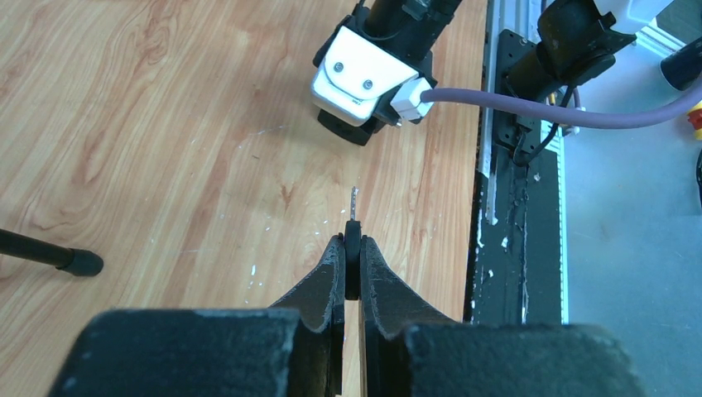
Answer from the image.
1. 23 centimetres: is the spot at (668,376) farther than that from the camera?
Yes.
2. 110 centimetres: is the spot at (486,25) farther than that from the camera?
No.
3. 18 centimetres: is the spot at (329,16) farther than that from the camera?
Yes.
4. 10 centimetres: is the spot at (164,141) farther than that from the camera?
Yes.
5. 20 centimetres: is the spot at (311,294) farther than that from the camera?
No.
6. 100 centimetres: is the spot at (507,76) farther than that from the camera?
No.
